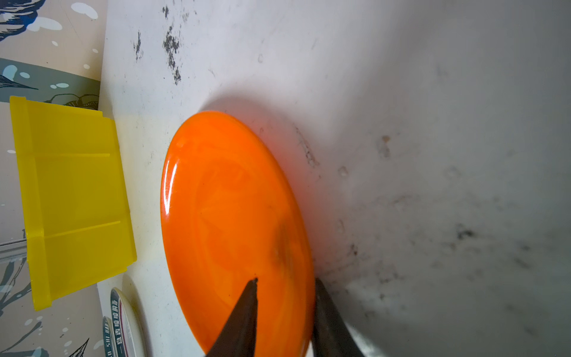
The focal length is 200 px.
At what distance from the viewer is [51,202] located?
0.241 m

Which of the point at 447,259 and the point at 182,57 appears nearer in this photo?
the point at 447,259

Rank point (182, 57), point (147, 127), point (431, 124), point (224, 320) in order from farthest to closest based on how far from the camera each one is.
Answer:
point (147, 127) > point (182, 57) > point (224, 320) > point (431, 124)

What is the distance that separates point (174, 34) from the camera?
0.550ft

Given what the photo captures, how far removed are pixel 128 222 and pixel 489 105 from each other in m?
0.388

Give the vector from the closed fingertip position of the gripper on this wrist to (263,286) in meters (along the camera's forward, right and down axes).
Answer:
(0.019, -0.011, 0.008)

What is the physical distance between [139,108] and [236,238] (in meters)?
0.218

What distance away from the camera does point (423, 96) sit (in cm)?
6.3

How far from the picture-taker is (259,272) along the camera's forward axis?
11.5 centimetres

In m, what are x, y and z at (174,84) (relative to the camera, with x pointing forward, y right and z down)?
(0.175, -0.097, -0.074)

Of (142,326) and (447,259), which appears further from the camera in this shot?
(142,326)

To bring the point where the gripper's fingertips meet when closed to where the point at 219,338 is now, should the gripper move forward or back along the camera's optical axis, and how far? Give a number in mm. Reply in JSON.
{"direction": "back", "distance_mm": 32}

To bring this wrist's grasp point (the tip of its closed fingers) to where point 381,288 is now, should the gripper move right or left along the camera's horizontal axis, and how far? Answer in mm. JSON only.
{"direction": "right", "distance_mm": 38}

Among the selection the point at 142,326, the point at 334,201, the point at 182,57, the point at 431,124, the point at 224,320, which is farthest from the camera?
the point at 142,326

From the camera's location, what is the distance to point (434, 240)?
0.213 feet

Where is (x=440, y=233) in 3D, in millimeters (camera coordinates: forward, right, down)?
(64, 50, 18)

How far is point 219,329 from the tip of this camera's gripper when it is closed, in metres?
0.082

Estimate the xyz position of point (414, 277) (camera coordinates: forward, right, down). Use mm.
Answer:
(70, 45, 33)

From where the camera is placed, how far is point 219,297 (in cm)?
14.6

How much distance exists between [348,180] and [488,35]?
0.179 feet

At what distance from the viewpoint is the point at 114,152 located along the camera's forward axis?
1.002 feet

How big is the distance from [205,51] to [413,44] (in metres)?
0.129

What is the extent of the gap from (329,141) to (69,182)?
343mm

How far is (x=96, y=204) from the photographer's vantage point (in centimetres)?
27.5

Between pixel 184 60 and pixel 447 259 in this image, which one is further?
pixel 184 60

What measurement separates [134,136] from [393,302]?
315 millimetres

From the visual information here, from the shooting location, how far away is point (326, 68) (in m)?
0.083
